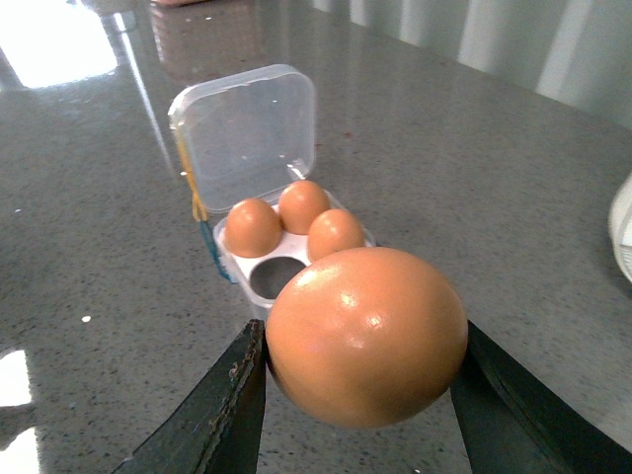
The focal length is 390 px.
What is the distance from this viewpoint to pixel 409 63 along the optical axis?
2.157 ft

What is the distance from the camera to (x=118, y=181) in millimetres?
420

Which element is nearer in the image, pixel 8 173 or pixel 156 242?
pixel 156 242

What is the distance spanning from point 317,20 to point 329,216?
2.582ft

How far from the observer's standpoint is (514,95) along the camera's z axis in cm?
54.9

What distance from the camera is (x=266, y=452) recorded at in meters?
0.22

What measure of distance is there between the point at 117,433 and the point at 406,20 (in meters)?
0.77

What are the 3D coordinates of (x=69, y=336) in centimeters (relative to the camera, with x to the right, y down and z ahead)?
(-17.8, 6.8, 28.1)

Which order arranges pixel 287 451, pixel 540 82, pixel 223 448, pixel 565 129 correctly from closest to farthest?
pixel 223 448, pixel 287 451, pixel 565 129, pixel 540 82

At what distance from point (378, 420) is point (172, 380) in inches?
8.27

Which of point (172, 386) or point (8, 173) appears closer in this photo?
point (172, 386)

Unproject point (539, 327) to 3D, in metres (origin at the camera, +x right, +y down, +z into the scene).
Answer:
(0.155, 0.059, 0.271)

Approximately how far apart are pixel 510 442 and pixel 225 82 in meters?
0.25

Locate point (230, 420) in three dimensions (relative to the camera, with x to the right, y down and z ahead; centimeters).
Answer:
(-1.5, 3.0, 6.7)

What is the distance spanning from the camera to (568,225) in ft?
1.13

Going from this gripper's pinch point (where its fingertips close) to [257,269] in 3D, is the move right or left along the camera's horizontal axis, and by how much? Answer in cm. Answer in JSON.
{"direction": "left", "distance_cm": 5.0}

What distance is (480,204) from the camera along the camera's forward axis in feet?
1.22

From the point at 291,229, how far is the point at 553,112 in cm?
41.9

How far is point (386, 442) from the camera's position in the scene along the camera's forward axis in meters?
0.22

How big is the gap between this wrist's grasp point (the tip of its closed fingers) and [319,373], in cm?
2.4

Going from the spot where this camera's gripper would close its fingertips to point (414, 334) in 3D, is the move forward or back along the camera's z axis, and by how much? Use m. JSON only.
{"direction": "back", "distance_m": 0.024}

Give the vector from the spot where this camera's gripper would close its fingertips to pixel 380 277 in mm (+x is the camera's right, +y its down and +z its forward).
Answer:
(6, -15, -17)

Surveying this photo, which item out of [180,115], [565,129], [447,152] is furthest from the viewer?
[565,129]

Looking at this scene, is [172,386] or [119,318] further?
[119,318]

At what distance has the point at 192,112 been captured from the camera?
25.2cm

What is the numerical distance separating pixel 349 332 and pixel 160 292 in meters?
0.26

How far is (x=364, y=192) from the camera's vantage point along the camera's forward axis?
0.39 m
